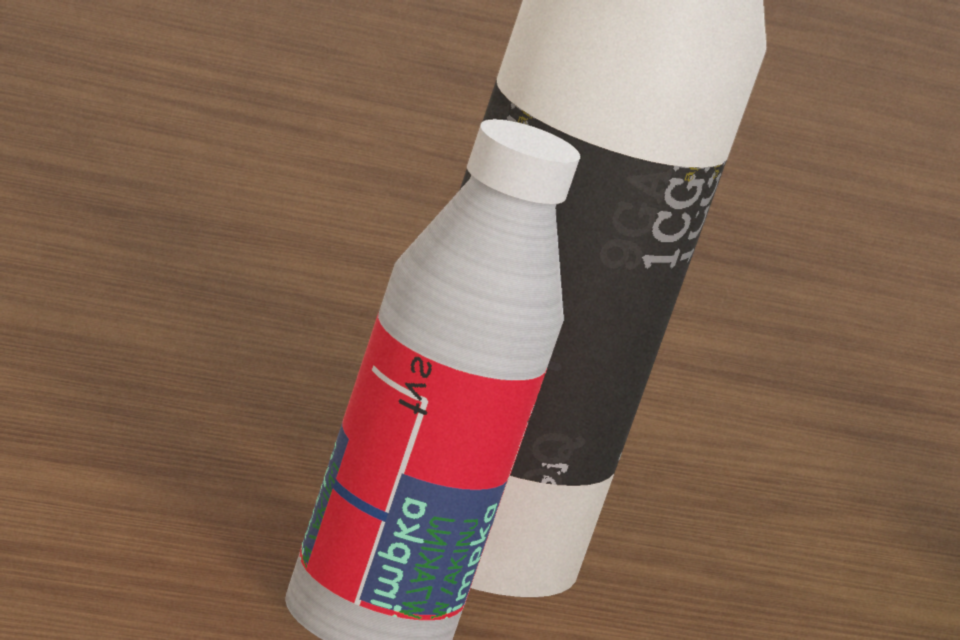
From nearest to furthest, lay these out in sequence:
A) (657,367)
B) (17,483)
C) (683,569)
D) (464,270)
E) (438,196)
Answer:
(464,270) < (17,483) < (683,569) < (657,367) < (438,196)

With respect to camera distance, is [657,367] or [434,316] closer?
[434,316]

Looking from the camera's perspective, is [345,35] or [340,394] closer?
[340,394]

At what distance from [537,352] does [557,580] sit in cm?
13.1

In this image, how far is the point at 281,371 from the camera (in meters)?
1.25

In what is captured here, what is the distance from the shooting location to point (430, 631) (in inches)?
41.61

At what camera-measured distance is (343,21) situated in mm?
1703

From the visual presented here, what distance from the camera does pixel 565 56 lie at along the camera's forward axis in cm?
107.5

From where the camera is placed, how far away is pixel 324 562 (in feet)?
3.45

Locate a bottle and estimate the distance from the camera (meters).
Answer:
[440,402], 1.026 meters

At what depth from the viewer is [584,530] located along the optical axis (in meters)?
1.14

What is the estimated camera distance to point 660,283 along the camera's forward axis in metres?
1.10

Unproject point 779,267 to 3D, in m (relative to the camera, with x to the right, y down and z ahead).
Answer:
(0.130, -0.023, 1.554)

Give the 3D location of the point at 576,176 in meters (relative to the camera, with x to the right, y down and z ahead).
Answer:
(0.029, -0.043, 1.080)

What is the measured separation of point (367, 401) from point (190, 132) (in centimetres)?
44.9

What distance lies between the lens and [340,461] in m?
1.05

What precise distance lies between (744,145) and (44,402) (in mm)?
638

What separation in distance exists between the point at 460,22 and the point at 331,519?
750 millimetres
